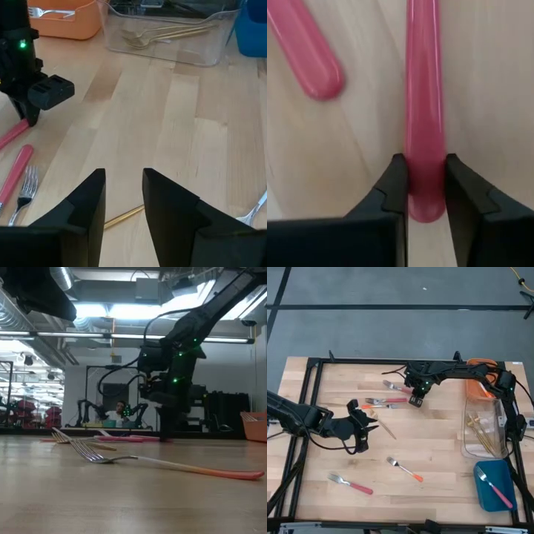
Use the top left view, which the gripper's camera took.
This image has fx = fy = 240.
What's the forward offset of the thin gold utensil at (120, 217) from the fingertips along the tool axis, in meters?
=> 0.142m
